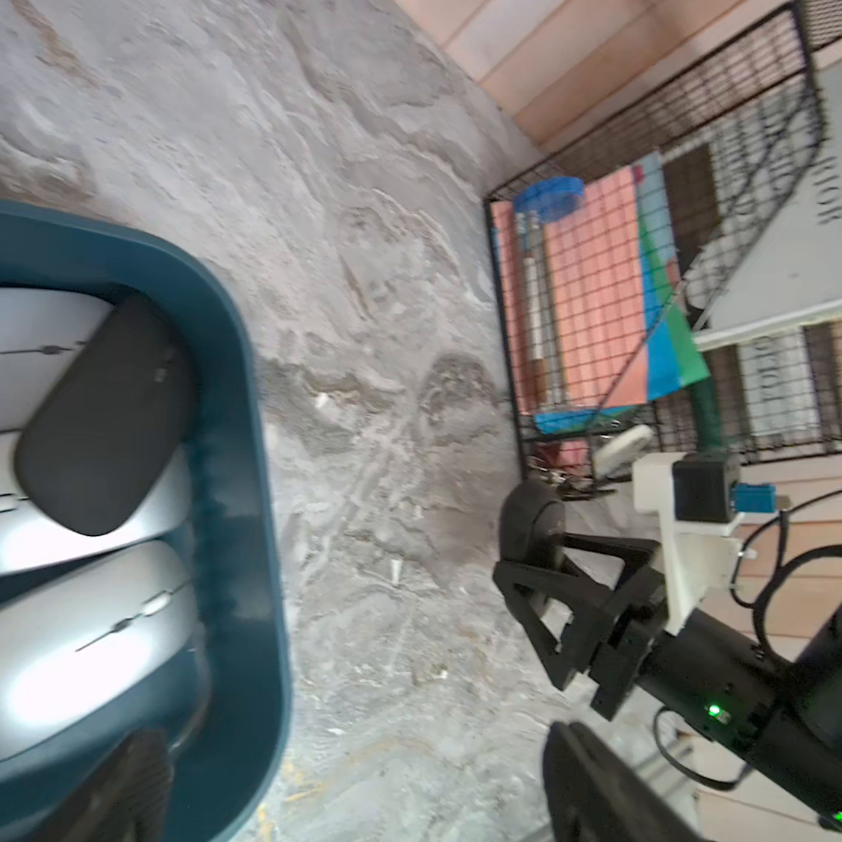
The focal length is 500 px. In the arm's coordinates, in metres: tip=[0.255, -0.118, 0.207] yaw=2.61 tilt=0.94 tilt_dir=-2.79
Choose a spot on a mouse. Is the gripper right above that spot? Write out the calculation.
Mouse: at (63, 648)
Going straight down, the gripper lands at: (101, 643)
Offset right in the image ~ -0.015 m
Offset up in the image ~ -0.001 m
Image right, in the arm's axes = (cos(yaw), sin(yaw)) = (cos(2.61), sin(2.61)) = (-0.862, 0.507)
Image up, in the arm's axes = (-sin(yaw), cos(yaw)) = (-0.507, -0.862)
Move = offset right * image right + offset up * image up = -0.015 * (-0.862, 0.507) + (-0.001) * (-0.507, -0.862) = (0.013, -0.007) m
New position = tip + move = (0.255, -0.118) + (0.013, -0.007) = (0.268, -0.125) m
Length of the move = sqrt(0.013**2 + (-0.007)**2) = 0.015 m
Lined up (within 0.02 m)? 0.015 < 0.02, so yes
